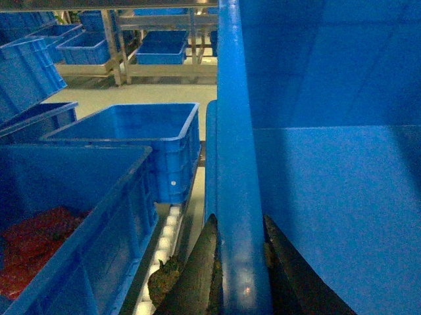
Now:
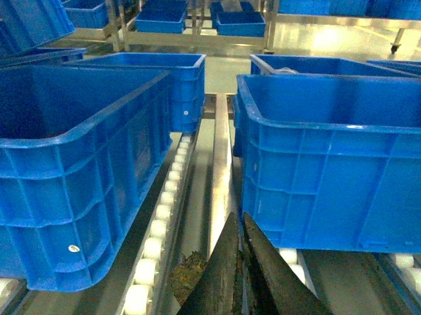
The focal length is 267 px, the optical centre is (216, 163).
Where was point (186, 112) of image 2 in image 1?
[173, 182]
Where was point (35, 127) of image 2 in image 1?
[12, 208]
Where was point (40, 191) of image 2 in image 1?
out of view
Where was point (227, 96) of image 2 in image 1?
hidden
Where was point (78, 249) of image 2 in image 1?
out of view
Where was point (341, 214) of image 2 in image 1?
out of view
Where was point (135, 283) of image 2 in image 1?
out of view
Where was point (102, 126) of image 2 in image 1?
[33, 306]
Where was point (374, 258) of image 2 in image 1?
out of view
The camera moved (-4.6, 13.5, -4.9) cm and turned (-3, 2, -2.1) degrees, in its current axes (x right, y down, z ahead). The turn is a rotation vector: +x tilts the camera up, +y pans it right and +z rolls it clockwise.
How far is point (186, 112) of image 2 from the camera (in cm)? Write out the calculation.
In image 1: (173, 182)
Lens distortion: small
Without the rotation = (173, 182) rotated by (3, -2, 2.1) degrees = (163, 166)
Shift in y = 166 - 112 = 54 px
Pixels from centre = 166 - 163 = 3 px
Depth = (focal length × move down - pixels from centre × move ahead) / shift = (267 × 13.5 - 3 × (-4.9)) / 54 = (3604.5 - (-14.7)) / 54 = 3619.2 / 54 = 67.0 cm
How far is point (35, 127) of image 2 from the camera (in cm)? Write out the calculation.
In image 1: (12, 208)
Lens distortion: small
Without the rotation = (12, 208) rotated by (3, -2, 2.1) degrees = (-3, 187)
Shift in y = 187 - 127 = 60 px
Pixels from centre = 187 - 163 = 24 px
Depth = (focal length × move down - pixels from centre × move ahead) / shift = (267 × 13.5 - 24 × (-4.9)) / 60 = (3604.5 - (-117.6)) / 60 = 3722.1 / 60 = 62.0 cm
